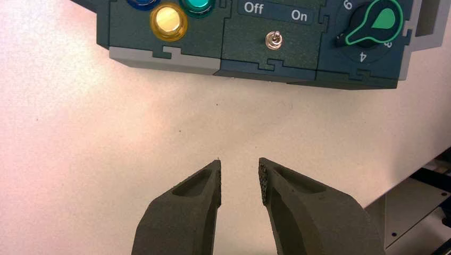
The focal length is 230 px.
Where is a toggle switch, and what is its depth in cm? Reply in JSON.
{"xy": [274, 39], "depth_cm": 22.5}
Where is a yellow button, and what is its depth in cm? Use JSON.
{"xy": [167, 19], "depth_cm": 20.0}
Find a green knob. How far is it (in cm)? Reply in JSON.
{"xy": [375, 24], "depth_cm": 21.9}
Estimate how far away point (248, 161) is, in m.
0.33
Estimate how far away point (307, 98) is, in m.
0.33
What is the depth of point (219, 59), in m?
0.22
